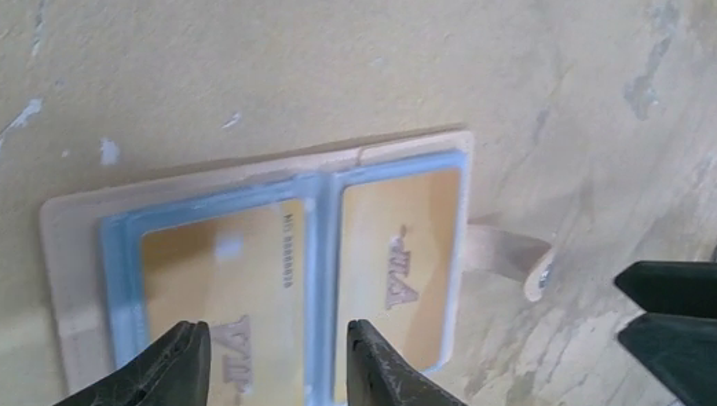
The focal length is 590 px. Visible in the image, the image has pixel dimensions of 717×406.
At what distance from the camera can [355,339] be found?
12.5 cm

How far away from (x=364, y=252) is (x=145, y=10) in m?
0.110

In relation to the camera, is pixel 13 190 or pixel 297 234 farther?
pixel 297 234

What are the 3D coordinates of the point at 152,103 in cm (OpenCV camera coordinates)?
(-5.5, -2.6, 15.3)

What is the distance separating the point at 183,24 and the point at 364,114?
0.069 meters

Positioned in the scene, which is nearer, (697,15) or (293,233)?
(293,233)

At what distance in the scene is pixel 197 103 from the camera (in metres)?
0.162

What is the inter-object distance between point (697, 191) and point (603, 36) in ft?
0.572

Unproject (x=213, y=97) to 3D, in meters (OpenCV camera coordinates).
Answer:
(-0.041, -0.029, 0.164)

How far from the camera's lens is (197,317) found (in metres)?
0.176

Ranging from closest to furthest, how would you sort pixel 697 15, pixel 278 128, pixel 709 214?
pixel 278 128 < pixel 697 15 < pixel 709 214

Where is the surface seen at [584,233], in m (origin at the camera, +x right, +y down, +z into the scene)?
(0.117, 0.016, 0.319)

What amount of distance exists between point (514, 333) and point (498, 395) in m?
0.036

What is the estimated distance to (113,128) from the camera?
148 millimetres

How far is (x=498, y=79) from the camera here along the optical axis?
9.46 inches

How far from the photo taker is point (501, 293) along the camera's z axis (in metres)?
0.284

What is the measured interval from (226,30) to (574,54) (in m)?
0.168

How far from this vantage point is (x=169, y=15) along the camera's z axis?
0.150 m

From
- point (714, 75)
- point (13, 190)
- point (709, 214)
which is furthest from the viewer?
point (709, 214)

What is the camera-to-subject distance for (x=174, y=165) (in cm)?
16.2

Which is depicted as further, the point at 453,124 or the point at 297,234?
the point at 453,124

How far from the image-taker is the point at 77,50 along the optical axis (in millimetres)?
138

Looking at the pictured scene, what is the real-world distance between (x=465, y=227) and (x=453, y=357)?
0.065 meters
